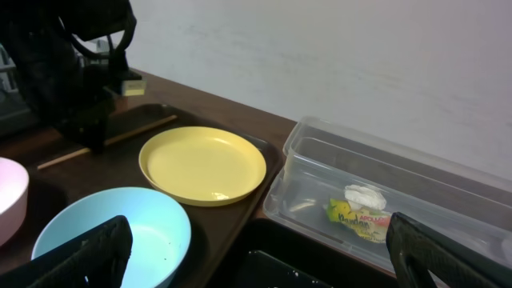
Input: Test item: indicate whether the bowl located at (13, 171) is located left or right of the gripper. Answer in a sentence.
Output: That's left.
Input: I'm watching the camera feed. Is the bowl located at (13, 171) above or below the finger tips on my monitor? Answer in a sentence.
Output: In the picture, the bowl located at (13, 171) is above the finger tips.
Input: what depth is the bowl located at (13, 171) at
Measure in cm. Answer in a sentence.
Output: The bowl located at (13, 171) sits about 26.2 cm away.
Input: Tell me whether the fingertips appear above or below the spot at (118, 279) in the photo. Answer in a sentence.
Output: The fingertips appear above the spot at (118, 279) in the photo.
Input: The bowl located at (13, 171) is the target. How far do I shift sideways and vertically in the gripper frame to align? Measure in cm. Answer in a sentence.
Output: To line the gripper up with the bowl located at (13, 171) in its own frame, it should move 24.6 cm to the left and 6.4 cm down.
